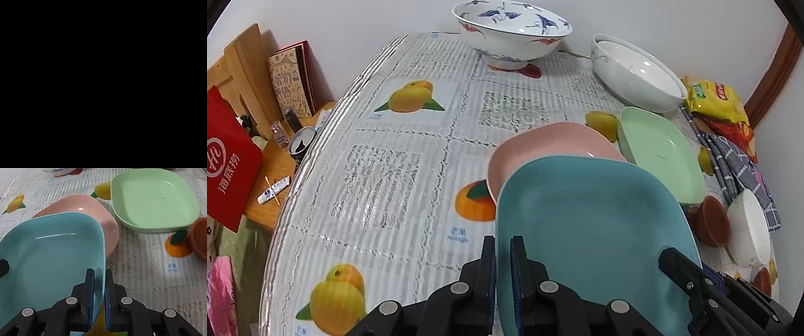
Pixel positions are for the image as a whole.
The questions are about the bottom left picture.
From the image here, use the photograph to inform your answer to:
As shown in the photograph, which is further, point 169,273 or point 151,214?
point 151,214

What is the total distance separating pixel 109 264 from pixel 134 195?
141 mm

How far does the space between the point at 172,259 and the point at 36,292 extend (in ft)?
0.580

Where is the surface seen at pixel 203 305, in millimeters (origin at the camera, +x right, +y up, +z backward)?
(130, -73, -141)

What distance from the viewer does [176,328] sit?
57 millimetres

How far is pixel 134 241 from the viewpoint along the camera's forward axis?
20.1 cm

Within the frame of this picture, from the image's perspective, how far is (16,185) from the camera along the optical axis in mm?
355

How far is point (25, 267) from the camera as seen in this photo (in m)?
0.159

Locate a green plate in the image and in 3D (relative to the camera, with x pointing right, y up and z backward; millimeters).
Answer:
(153, 201), at (91, 90, -231)

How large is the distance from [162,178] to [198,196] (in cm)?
8.5

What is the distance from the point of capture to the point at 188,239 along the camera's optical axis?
7.38 inches

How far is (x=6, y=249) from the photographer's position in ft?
0.510

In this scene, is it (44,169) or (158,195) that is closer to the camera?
(158,195)

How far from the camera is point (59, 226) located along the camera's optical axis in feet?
0.547

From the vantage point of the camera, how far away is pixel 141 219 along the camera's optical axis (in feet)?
0.713

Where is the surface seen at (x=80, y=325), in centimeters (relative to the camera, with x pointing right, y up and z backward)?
(-1.2, -4.0, -6.8)

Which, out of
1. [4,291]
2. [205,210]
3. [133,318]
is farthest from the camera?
[205,210]

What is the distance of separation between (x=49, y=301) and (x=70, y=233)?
0.083 meters
